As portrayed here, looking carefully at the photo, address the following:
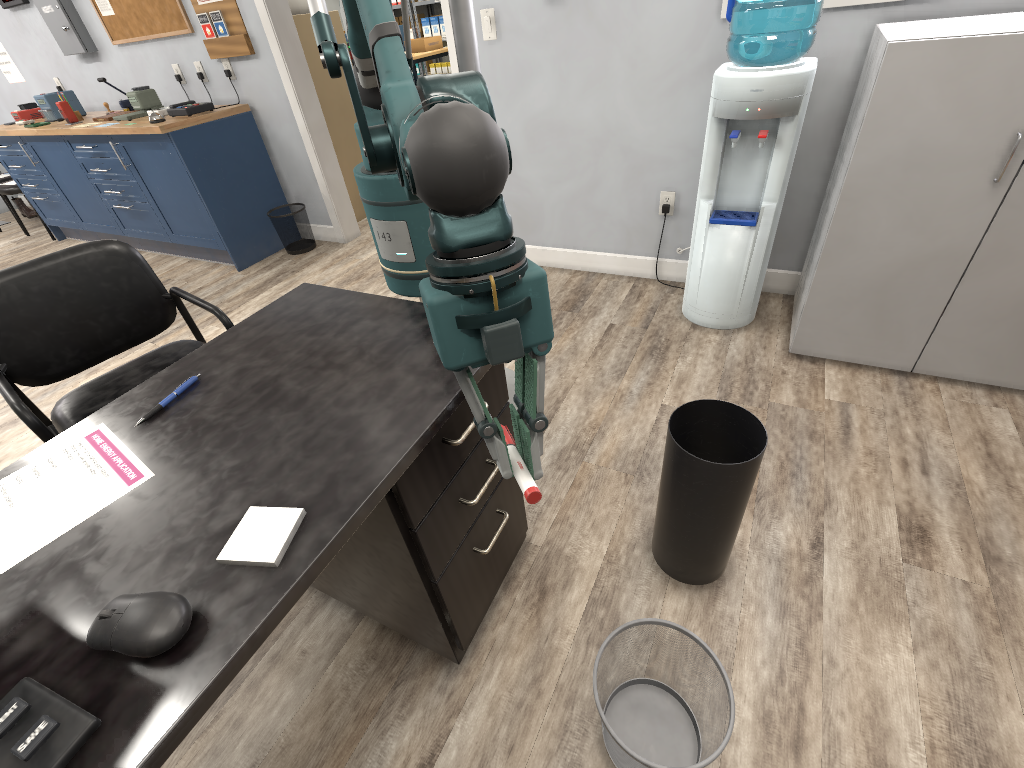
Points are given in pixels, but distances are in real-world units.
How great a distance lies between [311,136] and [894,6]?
295.1 centimetres

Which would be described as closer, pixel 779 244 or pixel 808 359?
pixel 808 359

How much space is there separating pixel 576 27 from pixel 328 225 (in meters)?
2.179

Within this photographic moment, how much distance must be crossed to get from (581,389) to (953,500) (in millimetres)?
1174

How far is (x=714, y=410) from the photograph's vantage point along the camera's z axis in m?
1.115

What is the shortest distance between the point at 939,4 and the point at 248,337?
7.618ft

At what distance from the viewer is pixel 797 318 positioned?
6.288 feet

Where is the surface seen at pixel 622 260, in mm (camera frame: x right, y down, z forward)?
(599, -670, 2568)

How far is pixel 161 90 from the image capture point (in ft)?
11.090

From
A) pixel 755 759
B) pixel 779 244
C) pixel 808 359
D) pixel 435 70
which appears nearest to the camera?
pixel 755 759

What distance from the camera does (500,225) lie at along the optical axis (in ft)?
1.281

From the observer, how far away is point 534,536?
1.414 m

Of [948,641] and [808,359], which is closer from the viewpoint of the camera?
[948,641]

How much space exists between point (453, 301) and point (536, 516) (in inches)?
46.38

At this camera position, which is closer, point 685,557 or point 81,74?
point 685,557

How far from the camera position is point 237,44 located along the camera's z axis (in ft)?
9.231

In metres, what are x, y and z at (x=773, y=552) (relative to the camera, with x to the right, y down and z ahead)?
(0.716, 0.461, 1.296)

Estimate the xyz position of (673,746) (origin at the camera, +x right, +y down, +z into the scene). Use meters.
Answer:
(0.337, 0.757, 0.989)

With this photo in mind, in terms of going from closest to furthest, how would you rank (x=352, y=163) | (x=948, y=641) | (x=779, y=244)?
(x=948, y=641) < (x=779, y=244) < (x=352, y=163)

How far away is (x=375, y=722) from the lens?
1084mm

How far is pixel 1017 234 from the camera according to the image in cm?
140.4

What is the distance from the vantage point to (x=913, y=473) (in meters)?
1.443

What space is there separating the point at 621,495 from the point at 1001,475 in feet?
3.654
